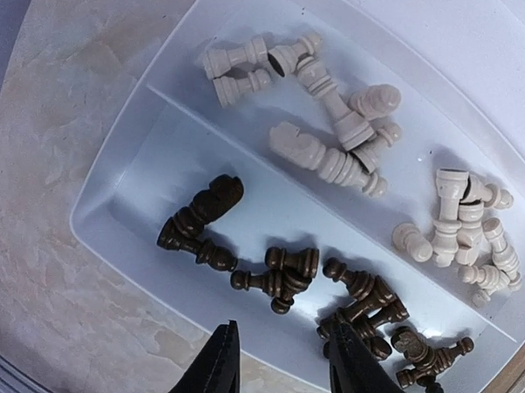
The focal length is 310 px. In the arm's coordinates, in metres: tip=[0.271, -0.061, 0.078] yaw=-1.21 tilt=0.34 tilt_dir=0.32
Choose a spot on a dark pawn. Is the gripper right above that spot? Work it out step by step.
Dark pawn: pixel (305, 261)
Spot straight below the gripper: (281, 269)
Offset right in the image ≈ 0.012 m
Offset up in the image ≈ 0.004 m
Image right, in the arm's axes = (cos(yaw), sin(yaw)) = (cos(-1.21), sin(-1.21)) = (0.353, -0.936)
Image up, in the arm's axes = (-sin(yaw), cos(yaw)) = (0.936, 0.353)
Move = offset right · image right + offset up · image up = 0.012 · (0.353, -0.936) + 0.004 · (0.936, 0.353) = (0.008, -0.010) m
New position = tip + move = (0.271, -0.061) + (0.008, -0.010) = (0.279, -0.071) m
Length of the move = √(0.008² + (-0.010)²) = 0.013 m
Lined up (within 0.02 m)? 0.013 < 0.02, so yes
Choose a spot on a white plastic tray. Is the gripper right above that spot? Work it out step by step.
White plastic tray: pixel (173, 139)
Spot straight below the gripper: (281, 269)
Offset right in the image ≈ -0.056 m
Offset up in the image ≈ 0.068 m
Image right, in the arm's axes = (cos(yaw), sin(yaw)) = (cos(-1.21), sin(-1.21)) = (0.353, -0.936)
Image up, in the arm's axes = (-sin(yaw), cos(yaw)) = (0.936, 0.353)
Move = offset right · image right + offset up · image up = -0.056 · (0.353, -0.936) + 0.068 · (0.936, 0.353) = (0.044, 0.076) m
New position = tip + move = (0.271, -0.061) + (0.044, 0.076) = (0.315, 0.015) m
Length of the move = √(0.044² + 0.076²) = 0.088 m
Lined up (within 0.02 m)? 0.088 ≥ 0.02, so no
